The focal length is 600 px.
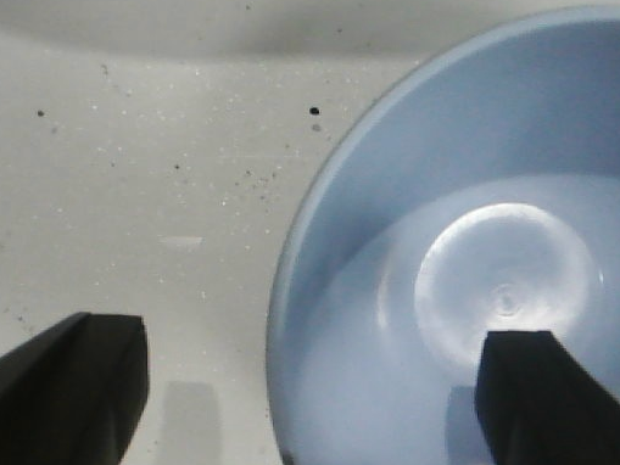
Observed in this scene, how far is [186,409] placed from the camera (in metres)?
0.18

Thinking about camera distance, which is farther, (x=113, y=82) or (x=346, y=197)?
(x=113, y=82)

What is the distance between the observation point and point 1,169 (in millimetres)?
170

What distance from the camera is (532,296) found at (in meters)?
0.17

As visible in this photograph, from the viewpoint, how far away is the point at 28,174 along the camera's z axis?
0.17 m

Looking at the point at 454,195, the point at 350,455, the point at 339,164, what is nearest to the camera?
the point at 339,164

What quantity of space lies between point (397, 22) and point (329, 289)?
7.8 cm

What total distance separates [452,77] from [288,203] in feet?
0.22

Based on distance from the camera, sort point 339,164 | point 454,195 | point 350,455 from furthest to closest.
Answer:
point 454,195 → point 350,455 → point 339,164

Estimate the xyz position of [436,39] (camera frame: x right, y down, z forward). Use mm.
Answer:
(36, -54, 167)

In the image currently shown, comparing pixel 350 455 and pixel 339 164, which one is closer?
pixel 339 164

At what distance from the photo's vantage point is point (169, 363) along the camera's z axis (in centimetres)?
17.5

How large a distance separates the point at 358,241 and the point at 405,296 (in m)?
0.02

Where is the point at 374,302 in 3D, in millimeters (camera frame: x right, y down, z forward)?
(18, 19, 165)

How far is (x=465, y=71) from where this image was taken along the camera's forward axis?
12.0 cm

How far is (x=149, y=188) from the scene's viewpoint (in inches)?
6.75

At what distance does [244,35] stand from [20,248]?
0.09 metres

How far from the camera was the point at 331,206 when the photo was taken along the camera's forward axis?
12.3 centimetres

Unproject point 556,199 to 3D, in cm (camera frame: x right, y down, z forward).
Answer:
(6.9, -0.9, 16.6)

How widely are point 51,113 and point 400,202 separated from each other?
100 millimetres

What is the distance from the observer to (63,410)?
0.08 meters

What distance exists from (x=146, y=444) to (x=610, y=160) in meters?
0.15

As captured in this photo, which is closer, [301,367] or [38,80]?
[301,367]
